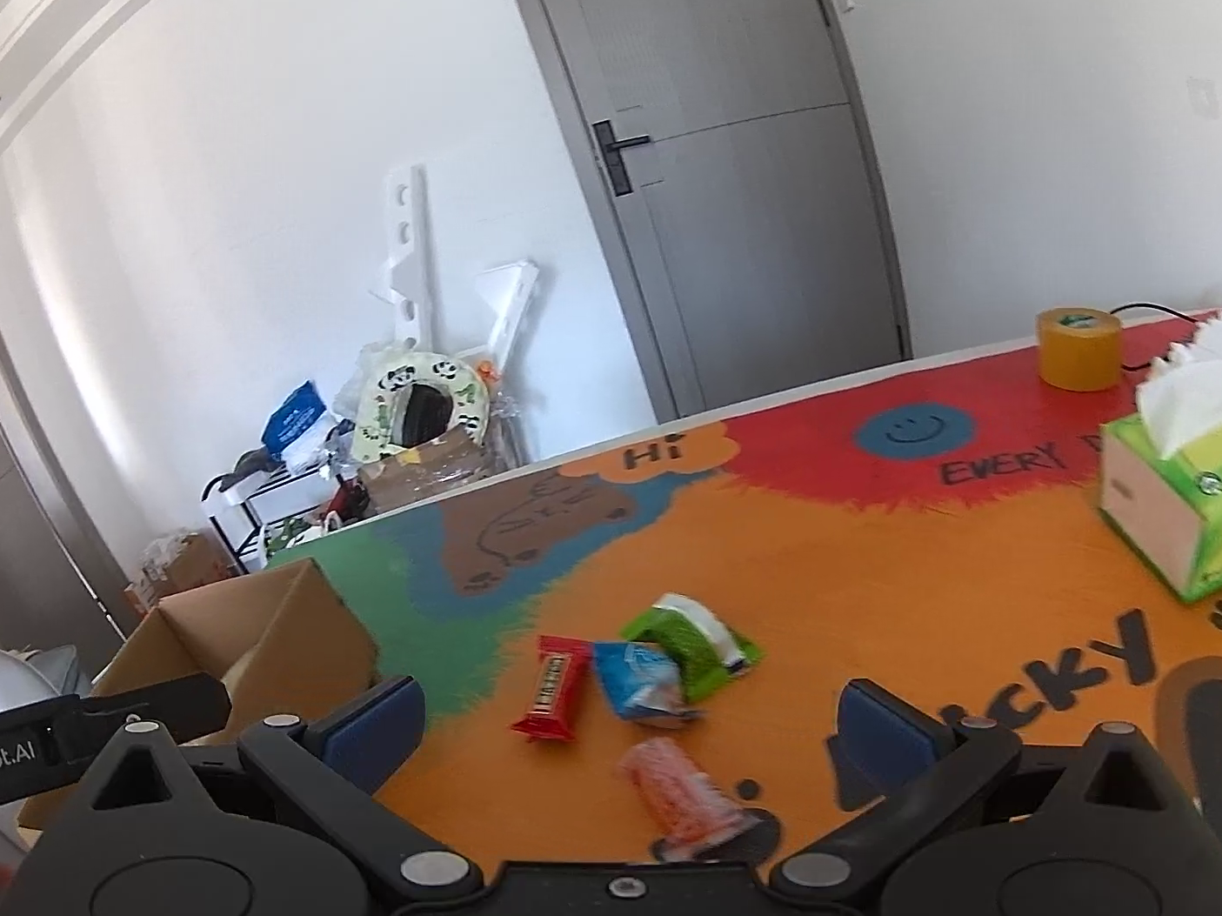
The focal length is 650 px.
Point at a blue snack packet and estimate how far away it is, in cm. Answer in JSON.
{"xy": [640, 681], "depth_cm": 28.7}
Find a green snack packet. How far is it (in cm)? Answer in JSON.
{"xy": [707, 650], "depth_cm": 30.4}
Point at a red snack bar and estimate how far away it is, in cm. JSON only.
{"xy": [563, 658], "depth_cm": 33.1}
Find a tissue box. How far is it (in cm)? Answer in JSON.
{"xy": [1166, 512], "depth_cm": 23.4}
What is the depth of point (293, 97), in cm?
145.4
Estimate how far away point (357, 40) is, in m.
1.38
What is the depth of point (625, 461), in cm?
55.1
